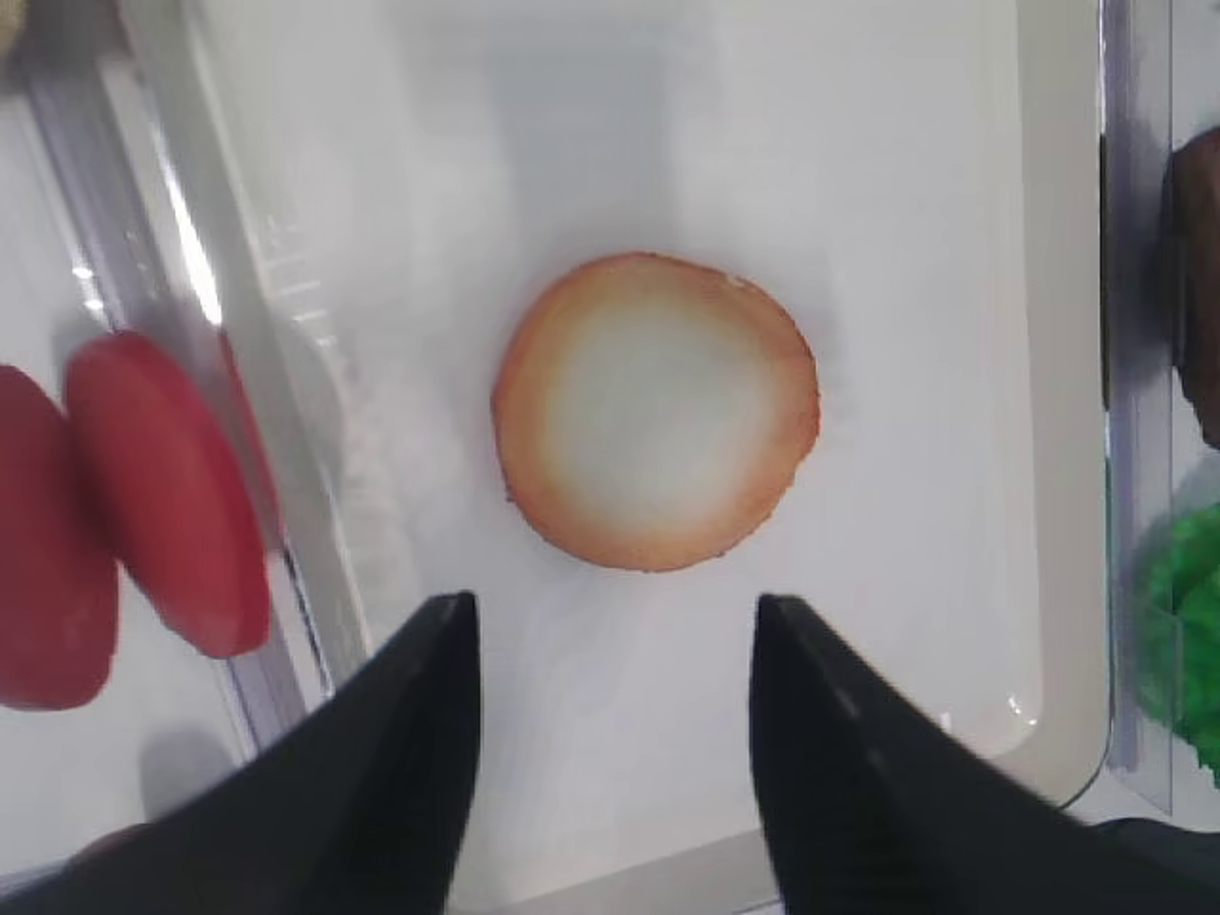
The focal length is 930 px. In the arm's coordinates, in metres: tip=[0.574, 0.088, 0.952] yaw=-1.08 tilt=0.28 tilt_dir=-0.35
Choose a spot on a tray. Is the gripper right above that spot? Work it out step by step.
Tray: pixel (992, 631)
Where the gripper would land: (501, 418)
Gap right in the picture ≈ 0.173 m
Gap up in the picture ≈ -0.089 m
Picture right, in the arm's axes = (cos(yaw), sin(yaw)) = (cos(-1.08), sin(-1.08)) = (0.471, -0.882)
Picture up, in the arm's axes = (-sin(yaw), cos(yaw)) = (0.882, 0.471)
Move = gap right · picture right + gap up · picture up = 0.173 · (0.471, -0.882) + (-0.089) · (0.882, 0.471) = (0.003, -0.195) m
Target = tip + move = (0.574, 0.088) + (0.003, -0.195) = (0.577, -0.107) m
Length of the move = √(0.003² + (-0.195)²) = 0.195 m
Lined up (within 0.02 m)? 0.195 ≥ 0.02, so no
